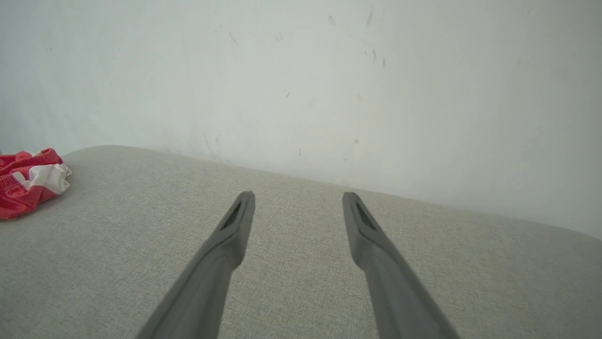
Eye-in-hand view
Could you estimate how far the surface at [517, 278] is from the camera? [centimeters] 24.3 centimeters
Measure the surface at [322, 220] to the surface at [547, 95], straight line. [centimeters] 40.5 centimeters
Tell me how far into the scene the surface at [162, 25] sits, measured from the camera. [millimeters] 493 millimeters
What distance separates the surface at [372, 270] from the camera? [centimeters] 7.6 centimeters
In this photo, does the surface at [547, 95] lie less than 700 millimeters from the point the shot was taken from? yep
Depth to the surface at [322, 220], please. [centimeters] 31.4 centimeters
